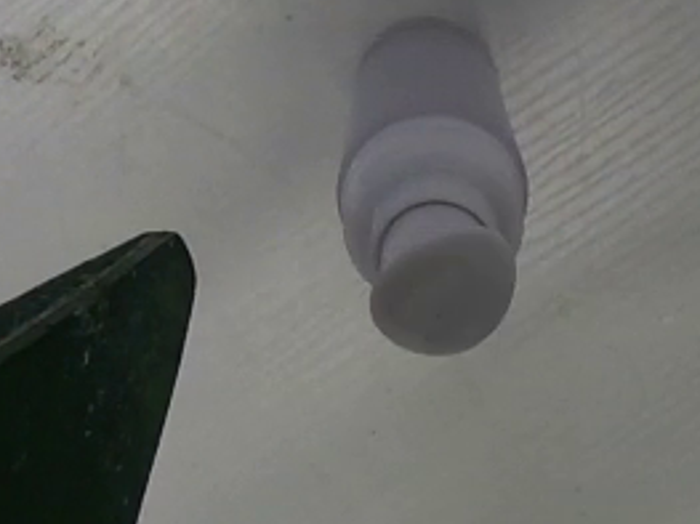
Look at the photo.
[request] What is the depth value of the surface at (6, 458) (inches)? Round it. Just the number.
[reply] 4
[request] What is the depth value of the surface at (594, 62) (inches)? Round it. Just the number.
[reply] 9
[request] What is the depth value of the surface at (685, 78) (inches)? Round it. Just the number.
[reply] 9
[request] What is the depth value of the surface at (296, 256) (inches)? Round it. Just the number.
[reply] 10
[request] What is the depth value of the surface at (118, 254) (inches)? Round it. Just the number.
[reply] 6
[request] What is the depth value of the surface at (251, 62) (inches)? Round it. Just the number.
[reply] 9
